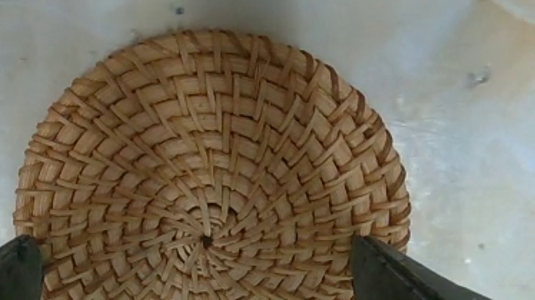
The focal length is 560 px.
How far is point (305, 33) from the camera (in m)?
0.144
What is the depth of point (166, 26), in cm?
14.4
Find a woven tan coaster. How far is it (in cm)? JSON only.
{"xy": [213, 215], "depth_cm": 15.0}
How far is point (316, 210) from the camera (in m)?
0.145
